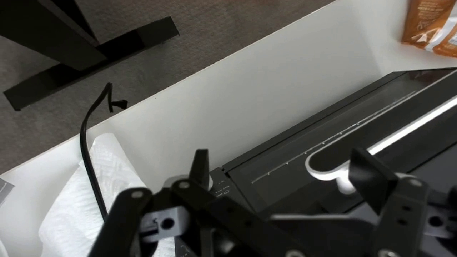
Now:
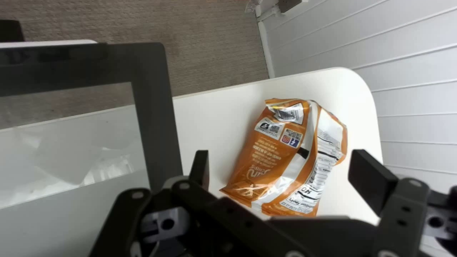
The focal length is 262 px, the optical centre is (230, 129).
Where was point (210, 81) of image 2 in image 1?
hidden
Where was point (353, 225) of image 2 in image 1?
on the gripper
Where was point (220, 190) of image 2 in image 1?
[398, 45]
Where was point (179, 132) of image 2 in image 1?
[364, 12]
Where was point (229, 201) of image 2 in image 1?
on the gripper
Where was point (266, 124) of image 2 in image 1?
out of view
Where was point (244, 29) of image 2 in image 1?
out of view
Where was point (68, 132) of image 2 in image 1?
[308, 23]
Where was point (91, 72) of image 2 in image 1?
out of view
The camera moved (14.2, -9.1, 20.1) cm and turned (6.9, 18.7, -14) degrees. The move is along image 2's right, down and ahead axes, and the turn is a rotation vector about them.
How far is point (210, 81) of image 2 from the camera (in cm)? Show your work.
In image 1: hidden, so can't triangulate
Depth: about 112.6 cm
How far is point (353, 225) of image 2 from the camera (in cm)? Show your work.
In image 1: it moves with the camera, so can't triangulate
Depth: about 9.2 cm
